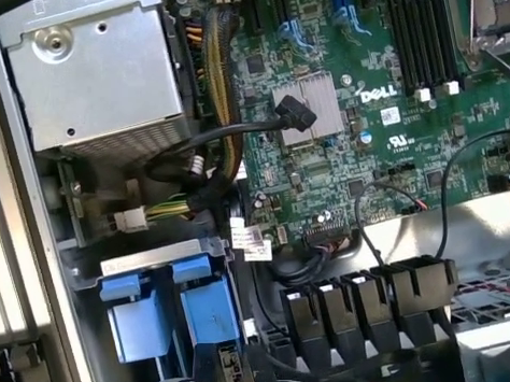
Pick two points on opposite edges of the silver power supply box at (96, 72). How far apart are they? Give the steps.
True size ≈ 6.4 cm
Edges: (16, 90), (170, 56)
Size in pixels = √((170 − 16)² + (90 − 56)²) = 158 px
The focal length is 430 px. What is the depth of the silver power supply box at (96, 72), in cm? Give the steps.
Distance from the camera = focal length × true size / size in pixels = 430 × 6.4 / 158 = 17.4 cm
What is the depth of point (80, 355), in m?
0.177
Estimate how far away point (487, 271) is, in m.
0.327
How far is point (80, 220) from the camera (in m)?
0.200
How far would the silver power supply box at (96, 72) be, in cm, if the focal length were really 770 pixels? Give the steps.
Distance from the camera = focal length × true size / size in pixels = 770 × 6.4 / 158 = 31.2 cm
